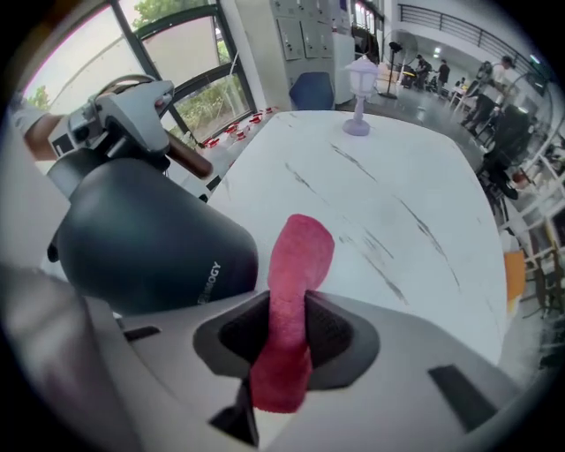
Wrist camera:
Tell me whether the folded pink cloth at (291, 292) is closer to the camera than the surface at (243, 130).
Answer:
yes
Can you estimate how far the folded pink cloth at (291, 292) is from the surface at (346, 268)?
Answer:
approx 11.6 centimeters
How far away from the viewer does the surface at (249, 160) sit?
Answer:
The depth is 31.8 centimeters.
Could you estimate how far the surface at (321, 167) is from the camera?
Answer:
The camera is 25.9 centimeters from the surface at (321, 167).
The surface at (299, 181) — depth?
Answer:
It's 25.1 centimeters away.
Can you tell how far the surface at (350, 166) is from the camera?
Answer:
It's roughly 24.8 centimeters from the lens.
